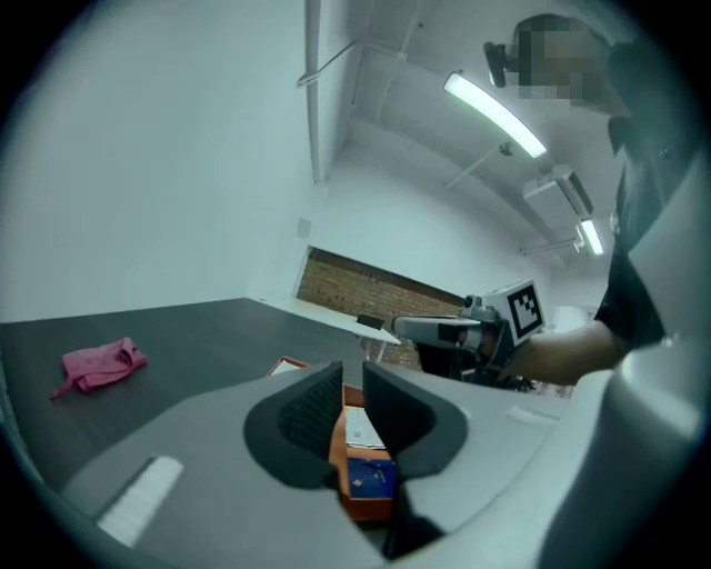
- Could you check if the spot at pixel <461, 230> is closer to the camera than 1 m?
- No
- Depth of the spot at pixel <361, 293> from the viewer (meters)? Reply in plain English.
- In camera coordinates, the spot at pixel <361, 293> has a depth of 2.05 m.
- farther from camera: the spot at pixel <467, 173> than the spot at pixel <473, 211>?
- No
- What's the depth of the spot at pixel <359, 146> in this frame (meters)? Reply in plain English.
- Along the camera's viewing axis, the spot at pixel <359, 146> is 1.95 m out.
